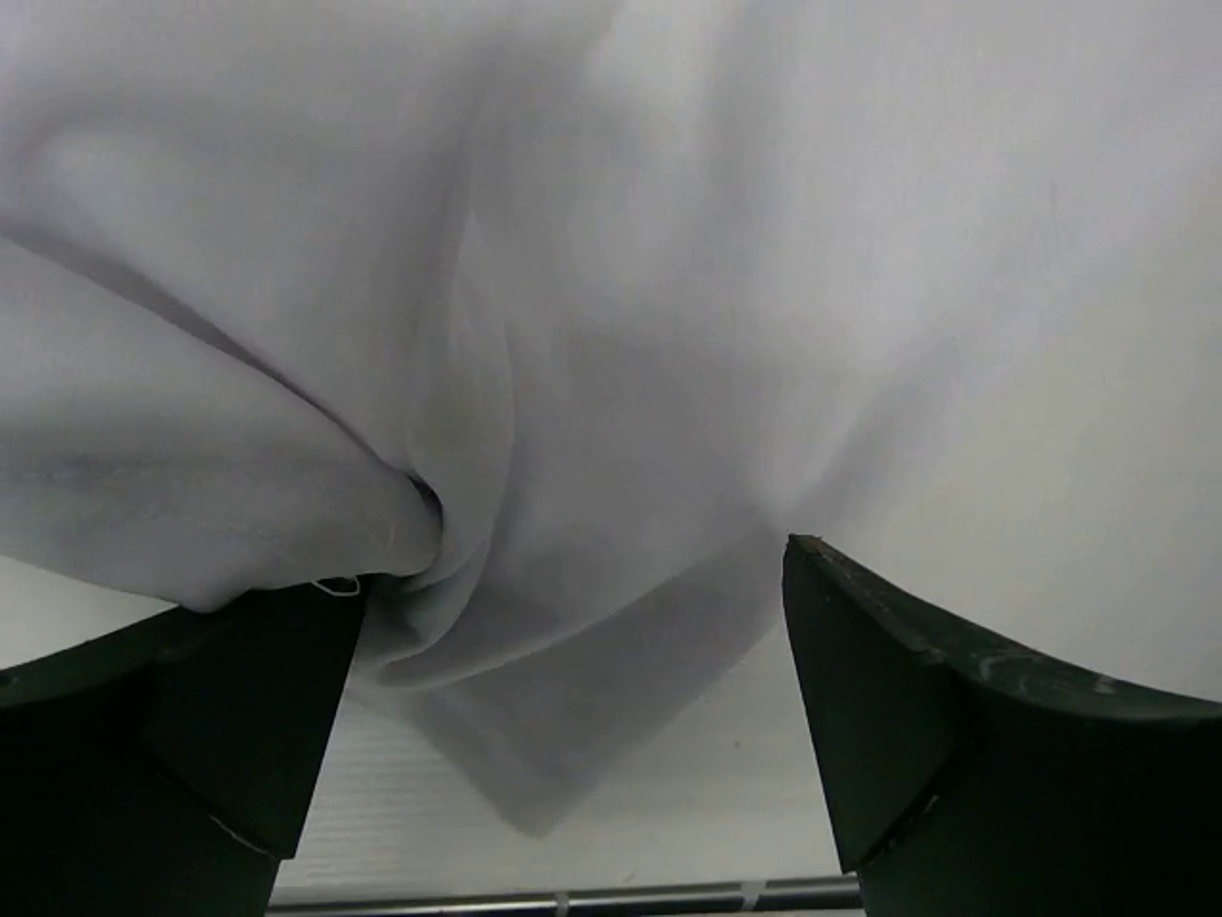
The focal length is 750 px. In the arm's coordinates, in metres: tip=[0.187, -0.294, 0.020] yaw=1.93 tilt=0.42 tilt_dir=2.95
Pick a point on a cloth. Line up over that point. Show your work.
Cloth: at (629, 287)
Spot straight below the gripper: (561, 525)
Error right in the image ≈ 0.015 m
Error up in the image ≈ 0.049 m
Image right, in the arm's axes = (cos(yaw), sin(yaw)) = (cos(1.93), sin(1.93)) = (-0.352, 0.936)
Image up, in the arm's axes = (-sin(yaw), cos(yaw)) = (-0.936, -0.352)
Move = error right × image right + error up × image up = 0.015 × (-0.352, 0.936) + 0.049 × (-0.936, -0.352) = (-0.051, -0.003) m
Target = tip + move = (0.187, -0.294) + (-0.051, -0.003) = (0.136, -0.297) m
Distance to move = √((-0.051)² + (-0.003)²) = 0.051 m
Lined up already (within 0.02 m)? 0.051 ≥ 0.02, so no
